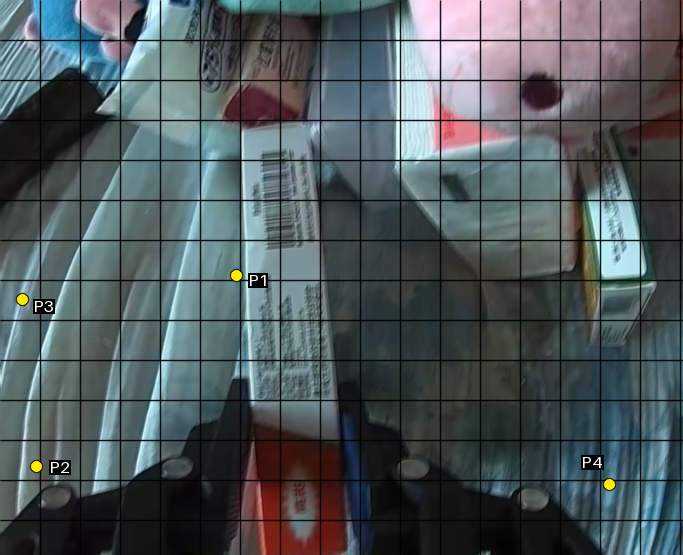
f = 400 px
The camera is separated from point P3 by 13.8cm.
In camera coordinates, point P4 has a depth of 13.2cm.
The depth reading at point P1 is 15.4cm.
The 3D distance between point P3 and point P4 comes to 27.7cm.
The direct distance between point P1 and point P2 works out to 12.0cm.
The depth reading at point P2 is 11.6cm.
